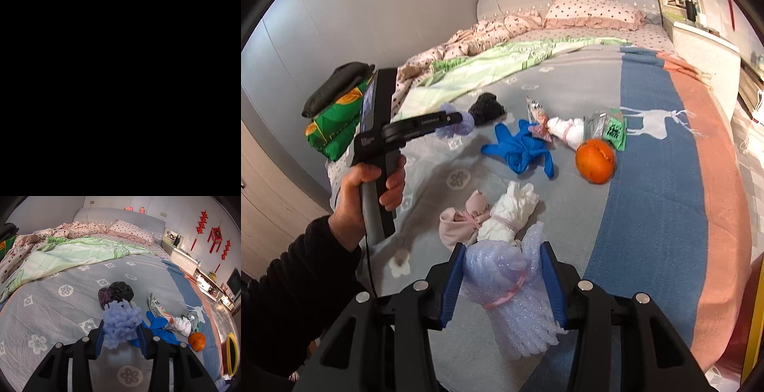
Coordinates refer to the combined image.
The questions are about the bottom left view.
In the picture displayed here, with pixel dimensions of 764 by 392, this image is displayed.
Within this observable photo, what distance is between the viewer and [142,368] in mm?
133

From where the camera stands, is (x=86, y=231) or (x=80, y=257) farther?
(x=86, y=231)

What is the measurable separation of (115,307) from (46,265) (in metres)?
0.329

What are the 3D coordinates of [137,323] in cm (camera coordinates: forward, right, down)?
(9.7, 1.8, 2.7)

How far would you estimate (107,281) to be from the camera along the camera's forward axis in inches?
11.66

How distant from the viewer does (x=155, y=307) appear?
234 mm

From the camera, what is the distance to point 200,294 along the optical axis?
0.366 meters

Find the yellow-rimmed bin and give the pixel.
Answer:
[232,352]

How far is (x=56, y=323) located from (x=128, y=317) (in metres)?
0.166

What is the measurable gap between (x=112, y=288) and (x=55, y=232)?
43.17 inches

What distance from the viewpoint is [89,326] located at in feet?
0.599

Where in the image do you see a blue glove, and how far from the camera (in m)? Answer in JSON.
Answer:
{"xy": [159, 328], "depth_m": 0.201}

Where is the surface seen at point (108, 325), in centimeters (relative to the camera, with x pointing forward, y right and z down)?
(9.6, -1.3, 2.9)

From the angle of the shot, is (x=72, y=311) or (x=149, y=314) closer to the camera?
(x=72, y=311)

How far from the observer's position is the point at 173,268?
0.487 m

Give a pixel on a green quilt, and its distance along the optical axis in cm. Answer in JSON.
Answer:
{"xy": [72, 256], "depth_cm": 36.3}

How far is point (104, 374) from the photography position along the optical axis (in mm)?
115

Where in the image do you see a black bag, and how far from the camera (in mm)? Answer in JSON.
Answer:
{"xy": [119, 293], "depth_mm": 196}

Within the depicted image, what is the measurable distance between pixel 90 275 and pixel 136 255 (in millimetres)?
378

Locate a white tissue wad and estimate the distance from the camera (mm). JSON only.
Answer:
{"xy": [183, 325], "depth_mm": 191}

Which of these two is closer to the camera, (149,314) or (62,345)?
(62,345)

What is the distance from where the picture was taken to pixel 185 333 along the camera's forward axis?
0.193 metres

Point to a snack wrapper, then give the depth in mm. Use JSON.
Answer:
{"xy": [158, 309], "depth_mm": 229}
